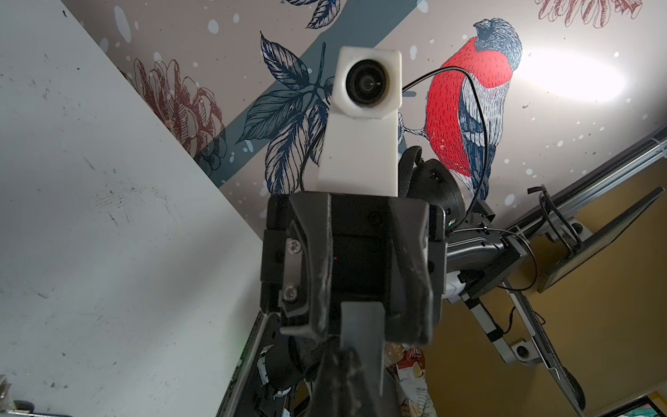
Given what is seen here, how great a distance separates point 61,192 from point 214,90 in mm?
353

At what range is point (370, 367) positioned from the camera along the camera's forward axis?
0.302 ft

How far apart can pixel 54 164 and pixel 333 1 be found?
19.74 inches

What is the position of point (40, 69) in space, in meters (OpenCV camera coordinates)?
(-0.432, -0.192, 0.445)

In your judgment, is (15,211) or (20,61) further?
(20,61)

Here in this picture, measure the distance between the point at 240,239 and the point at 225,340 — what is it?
208mm

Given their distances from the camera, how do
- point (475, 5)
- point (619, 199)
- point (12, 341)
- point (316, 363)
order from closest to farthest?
point (12, 341) < point (316, 363) < point (475, 5) < point (619, 199)

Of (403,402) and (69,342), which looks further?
(403,402)

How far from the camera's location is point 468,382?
3.264 feet

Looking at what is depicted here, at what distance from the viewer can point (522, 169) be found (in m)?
0.67

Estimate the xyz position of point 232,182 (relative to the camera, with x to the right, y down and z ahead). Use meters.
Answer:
(-0.239, -0.061, 0.726)

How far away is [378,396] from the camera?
0.10 m

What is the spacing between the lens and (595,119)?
619 millimetres

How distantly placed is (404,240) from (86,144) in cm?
51.5

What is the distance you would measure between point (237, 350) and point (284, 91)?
458 mm

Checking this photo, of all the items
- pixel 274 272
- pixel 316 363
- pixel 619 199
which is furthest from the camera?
pixel 619 199

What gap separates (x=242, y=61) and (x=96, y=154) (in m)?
0.31

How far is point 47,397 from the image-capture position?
0.915ft

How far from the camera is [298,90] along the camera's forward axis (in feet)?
2.06

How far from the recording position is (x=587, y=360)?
3.021 feet

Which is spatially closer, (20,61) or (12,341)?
(12,341)

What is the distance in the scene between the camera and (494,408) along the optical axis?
3.345 ft

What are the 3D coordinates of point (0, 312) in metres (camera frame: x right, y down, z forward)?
(-0.292, 0.084, 0.280)
